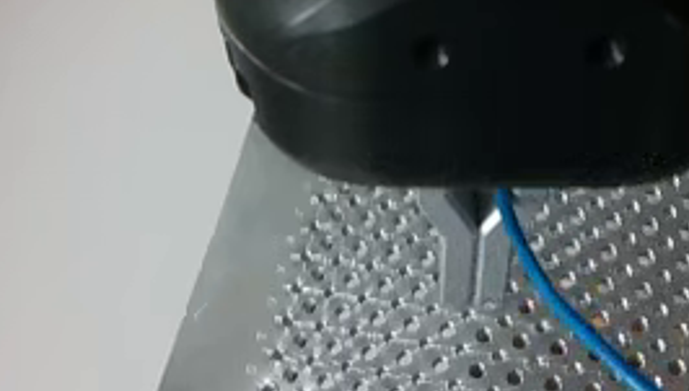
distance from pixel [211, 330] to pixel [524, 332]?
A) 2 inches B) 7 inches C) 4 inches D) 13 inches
B
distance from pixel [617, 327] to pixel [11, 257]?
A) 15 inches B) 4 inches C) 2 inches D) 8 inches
A
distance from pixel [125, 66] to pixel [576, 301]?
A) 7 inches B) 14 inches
B
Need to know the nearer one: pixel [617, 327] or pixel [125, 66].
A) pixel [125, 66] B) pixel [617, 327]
B
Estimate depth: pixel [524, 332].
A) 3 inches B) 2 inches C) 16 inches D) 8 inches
C
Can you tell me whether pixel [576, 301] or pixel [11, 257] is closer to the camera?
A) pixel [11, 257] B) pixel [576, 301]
B
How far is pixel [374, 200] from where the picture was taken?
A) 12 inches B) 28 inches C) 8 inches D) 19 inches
D
